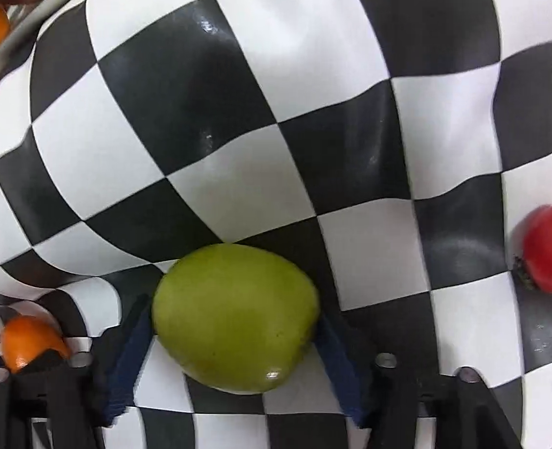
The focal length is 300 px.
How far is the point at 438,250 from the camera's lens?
101 mm

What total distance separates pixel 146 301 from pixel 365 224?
0.281 ft

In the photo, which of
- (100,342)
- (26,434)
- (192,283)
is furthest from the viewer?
(192,283)

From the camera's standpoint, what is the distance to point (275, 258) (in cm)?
10.7

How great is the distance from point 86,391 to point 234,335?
50mm

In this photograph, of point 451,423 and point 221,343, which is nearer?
point 451,423

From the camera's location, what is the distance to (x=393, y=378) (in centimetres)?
7.1

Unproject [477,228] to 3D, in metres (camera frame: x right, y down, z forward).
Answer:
(0.076, 0.002, 0.094)

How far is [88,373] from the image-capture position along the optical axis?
0.064 metres

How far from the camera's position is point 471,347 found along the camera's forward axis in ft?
0.322

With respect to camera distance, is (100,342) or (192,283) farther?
(192,283)

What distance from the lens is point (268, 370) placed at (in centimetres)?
9.5

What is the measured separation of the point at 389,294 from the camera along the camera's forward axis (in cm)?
10.8

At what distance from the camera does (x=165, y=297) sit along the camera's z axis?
101mm

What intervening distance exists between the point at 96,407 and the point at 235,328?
5.0 cm

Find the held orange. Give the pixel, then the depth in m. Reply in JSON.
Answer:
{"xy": [30, 340], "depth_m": 0.130}

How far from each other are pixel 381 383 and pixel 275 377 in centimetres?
4.0

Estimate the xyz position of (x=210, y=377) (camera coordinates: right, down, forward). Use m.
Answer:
(-0.022, 0.055, 0.096)

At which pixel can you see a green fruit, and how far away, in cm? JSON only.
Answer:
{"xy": [234, 317], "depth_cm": 9.4}
